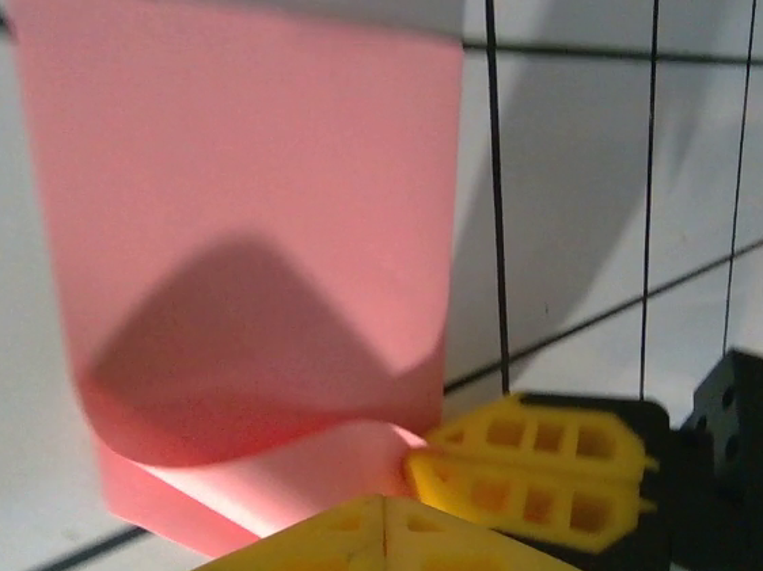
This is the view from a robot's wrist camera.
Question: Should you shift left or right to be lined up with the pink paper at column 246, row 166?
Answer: left

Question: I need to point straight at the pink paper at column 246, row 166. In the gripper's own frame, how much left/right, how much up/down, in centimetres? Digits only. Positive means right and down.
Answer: [-2.9, -5.2]

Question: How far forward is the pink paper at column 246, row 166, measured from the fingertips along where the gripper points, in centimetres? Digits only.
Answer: 5.3

